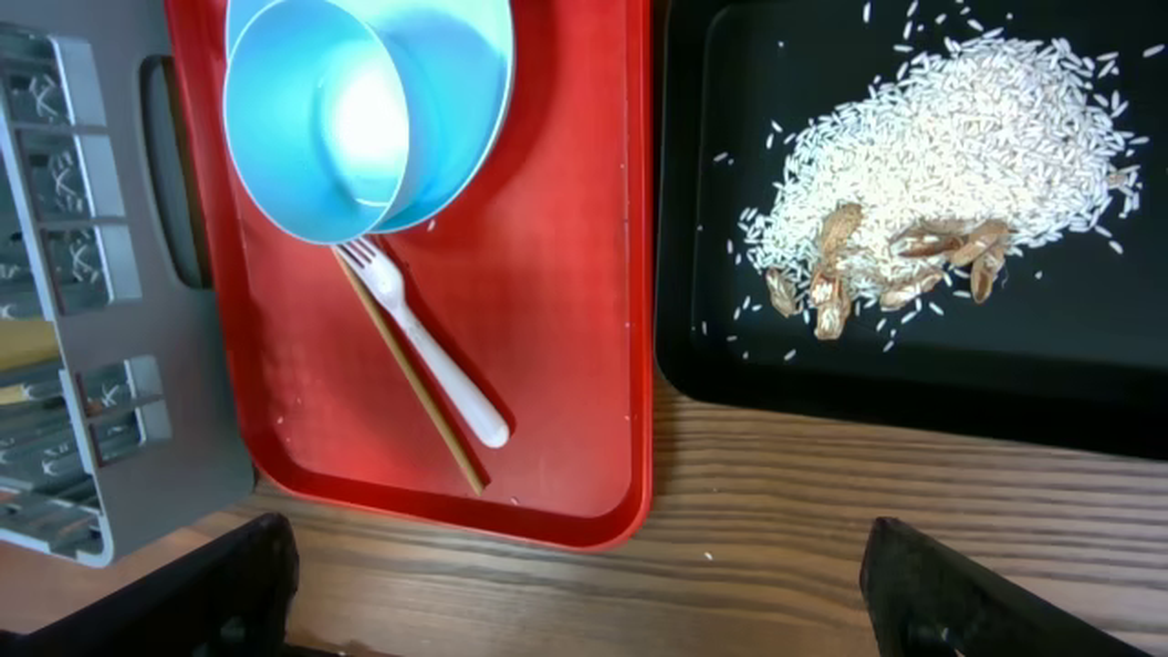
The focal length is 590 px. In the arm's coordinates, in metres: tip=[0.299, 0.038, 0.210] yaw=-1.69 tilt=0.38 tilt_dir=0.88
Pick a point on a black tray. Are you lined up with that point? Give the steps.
Black tray: pixel (1035, 367)
Spot straight below the gripper: (719, 303)
Error right in the image ≈ 0.137 m
Error up in the image ≈ -0.020 m
Image right, in the arm's axes = (cos(yaw), sin(yaw)) = (cos(-1.69), sin(-1.69)) = (-0.119, -0.993)
Image up, in the arm's axes = (-sin(yaw), cos(yaw)) = (0.993, -0.119)
Move = error right × image right + error up × image up = 0.137 × (-0.119, -0.993) + (-0.020) × (0.993, -0.119) = (-0.036, -0.134) m
Target = tip + move = (0.299, 0.038) + (-0.036, -0.134) = (0.263, -0.096) m
Length of the move = √((-0.036)² + (-0.134)²) = 0.139 m
Lined up (within 0.02 m)? 0.139 ≥ 0.02, so no
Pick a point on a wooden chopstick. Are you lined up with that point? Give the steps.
Wooden chopstick: pixel (354, 281)
Spot straight below the gripper: (719, 303)
Error right in the image ≈ -0.222 m
Error up in the image ≈ -0.001 m
Image right, in the arm's axes = (cos(yaw), sin(yaw)) = (cos(-1.69), sin(-1.69)) = (-0.119, -0.993)
Image up, in the arm's axes = (-sin(yaw), cos(yaw)) = (0.993, -0.119)
Move = error right × image right + error up × image up = -0.222 × (-0.119, -0.993) + (-0.001) × (0.993, -0.119) = (0.025, 0.221) m
Target = tip + move = (0.299, 0.038) + (0.025, 0.221) = (0.324, 0.259) m
Length of the move = √(0.025² + 0.221²) = 0.222 m
Lined up (within 0.02 m)? 0.222 ≥ 0.02, so no
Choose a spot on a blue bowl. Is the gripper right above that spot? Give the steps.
Blue bowl: pixel (325, 112)
Spot straight below the gripper: (719, 303)
Error right in the image ≈ -0.232 m
Error up in the image ≈ 0.099 m
Image right, in the arm's axes = (cos(yaw), sin(yaw)) = (cos(-1.69), sin(-1.69)) = (-0.119, -0.993)
Image up, in the arm's axes = (-sin(yaw), cos(yaw)) = (0.993, -0.119)
Move = error right × image right + error up × image up = -0.232 × (-0.119, -0.993) + 0.099 × (0.993, -0.119) = (0.126, 0.219) m
Target = tip + move = (0.299, 0.038) + (0.126, 0.219) = (0.425, 0.257) m
Length of the move = √(0.126² + 0.219²) = 0.253 m
Lined up (within 0.02 m)? 0.253 ≥ 0.02, so no
